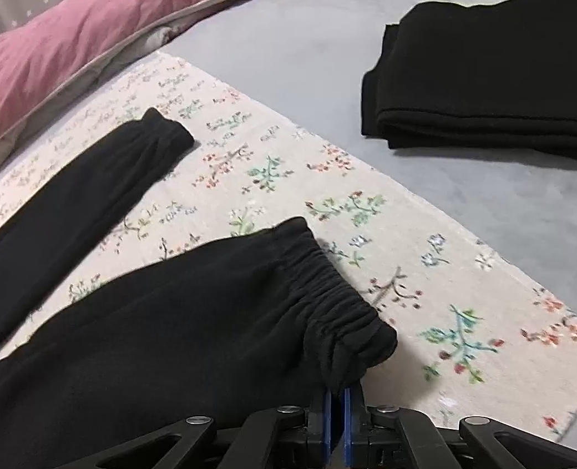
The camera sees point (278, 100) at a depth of 0.431 m.
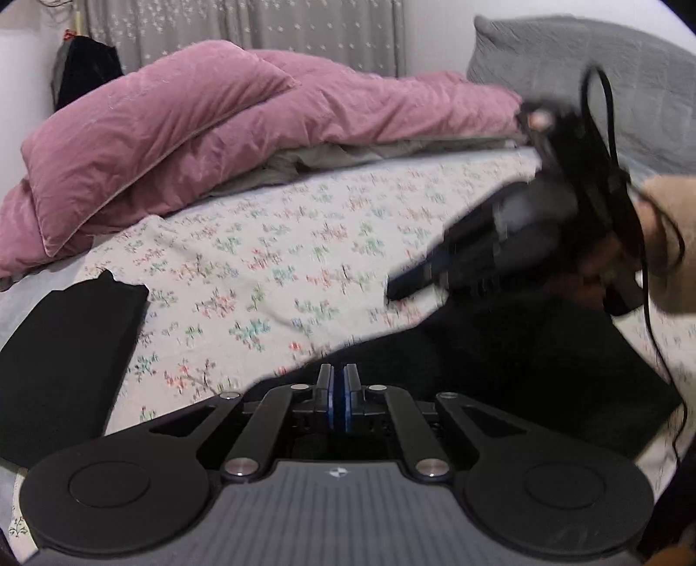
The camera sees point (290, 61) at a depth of 0.709 m.
